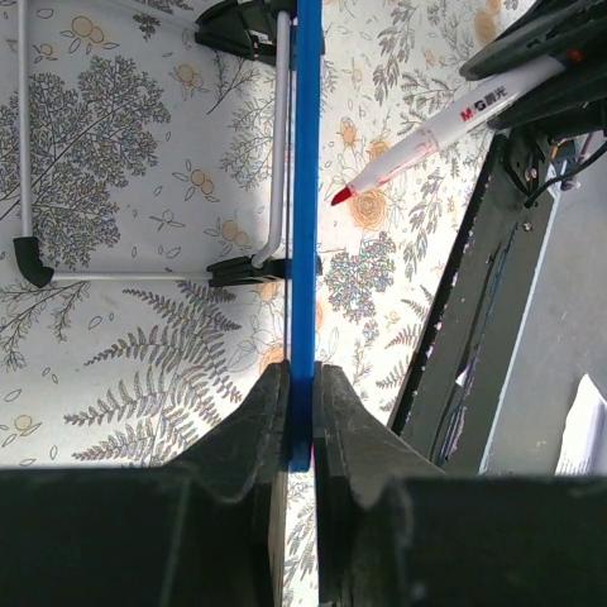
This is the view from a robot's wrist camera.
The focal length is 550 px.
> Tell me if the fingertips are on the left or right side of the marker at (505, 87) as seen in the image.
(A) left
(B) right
A
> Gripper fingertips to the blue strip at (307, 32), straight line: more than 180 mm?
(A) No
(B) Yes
A
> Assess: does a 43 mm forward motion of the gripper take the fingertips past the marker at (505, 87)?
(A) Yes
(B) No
B
